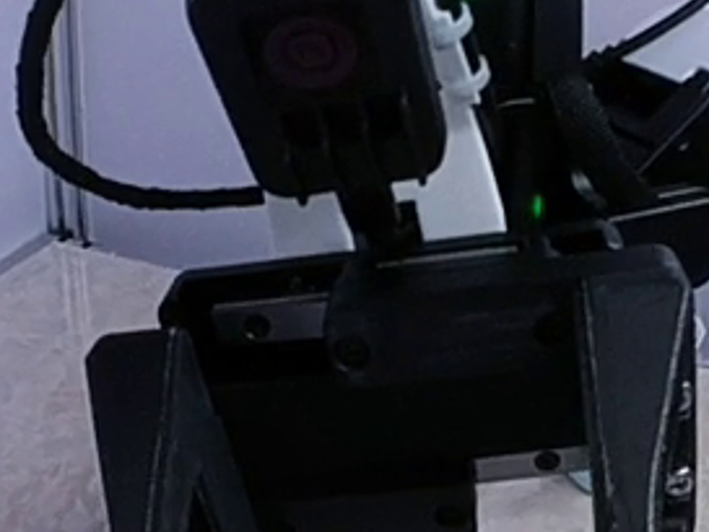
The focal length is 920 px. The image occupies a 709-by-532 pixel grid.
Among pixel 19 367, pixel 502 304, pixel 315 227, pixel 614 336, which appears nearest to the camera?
pixel 614 336

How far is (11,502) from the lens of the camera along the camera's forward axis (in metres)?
0.522

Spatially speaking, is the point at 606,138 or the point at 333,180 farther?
the point at 606,138

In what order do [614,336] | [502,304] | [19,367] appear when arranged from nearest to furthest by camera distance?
[614,336]
[502,304]
[19,367]

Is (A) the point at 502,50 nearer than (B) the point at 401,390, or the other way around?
(B) the point at 401,390

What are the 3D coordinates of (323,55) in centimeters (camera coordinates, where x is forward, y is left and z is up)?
(14.1, 0.5, 3.3)

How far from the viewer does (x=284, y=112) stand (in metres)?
0.150

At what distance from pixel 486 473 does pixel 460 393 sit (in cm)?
2.4

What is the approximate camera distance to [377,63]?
142mm

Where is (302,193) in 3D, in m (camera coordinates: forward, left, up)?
(0.161, 0.009, 0.013)

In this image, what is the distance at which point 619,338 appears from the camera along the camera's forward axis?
14.9cm

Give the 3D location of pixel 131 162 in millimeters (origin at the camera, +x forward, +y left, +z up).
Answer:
(888, 222, 99)

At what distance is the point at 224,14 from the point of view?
0.135 metres

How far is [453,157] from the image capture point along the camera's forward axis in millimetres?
186

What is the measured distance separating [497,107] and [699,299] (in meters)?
0.579

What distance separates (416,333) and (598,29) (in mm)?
580

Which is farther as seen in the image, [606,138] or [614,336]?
[606,138]

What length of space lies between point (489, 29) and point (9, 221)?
0.708 metres

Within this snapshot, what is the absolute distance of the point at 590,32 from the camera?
2.271ft

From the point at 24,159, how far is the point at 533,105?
71.3 centimetres

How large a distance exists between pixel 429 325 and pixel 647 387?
46 mm

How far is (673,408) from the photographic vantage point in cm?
13.8

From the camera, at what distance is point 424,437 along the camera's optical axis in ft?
0.605
